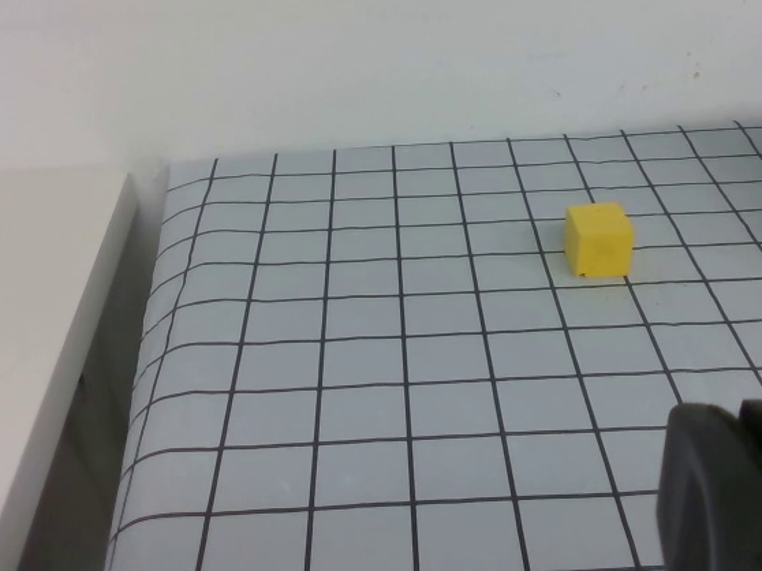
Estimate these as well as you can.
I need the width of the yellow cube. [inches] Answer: 1.6
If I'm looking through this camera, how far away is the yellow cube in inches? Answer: 19.3
